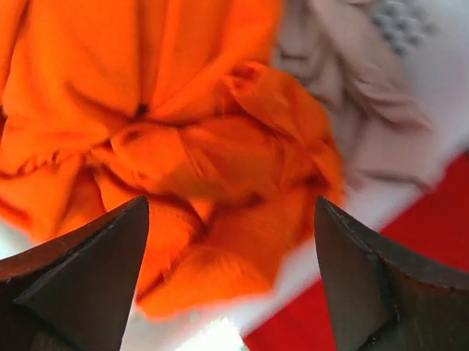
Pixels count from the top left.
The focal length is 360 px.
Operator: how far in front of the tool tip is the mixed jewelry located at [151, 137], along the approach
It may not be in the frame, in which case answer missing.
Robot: missing
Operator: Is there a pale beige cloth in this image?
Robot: Yes.
